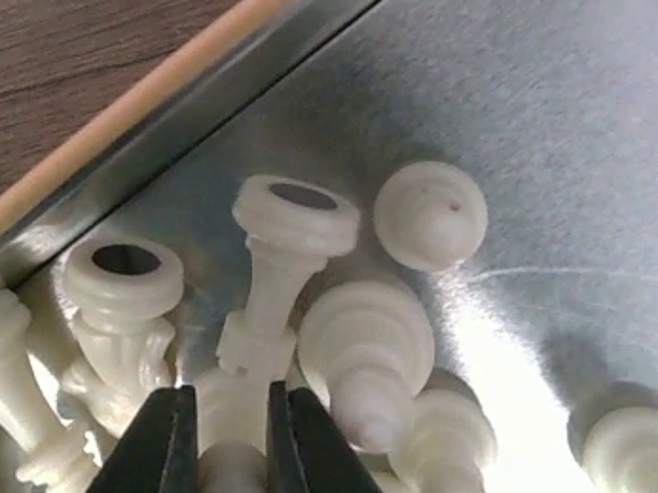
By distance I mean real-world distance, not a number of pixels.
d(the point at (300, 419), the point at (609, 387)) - 2 in.
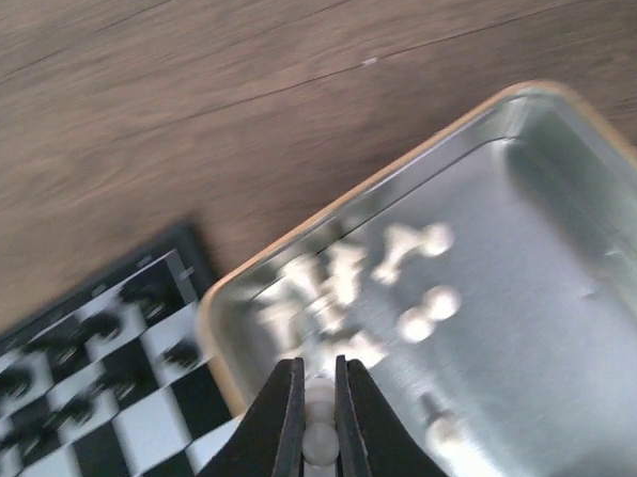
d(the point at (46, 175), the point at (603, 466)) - 14 in.
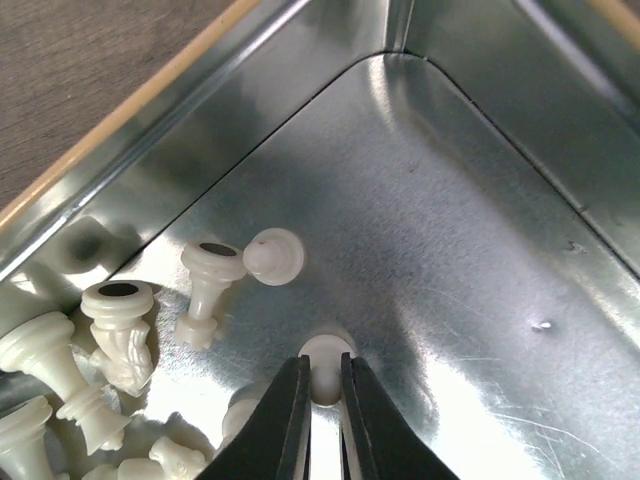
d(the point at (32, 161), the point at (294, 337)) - 4 in.
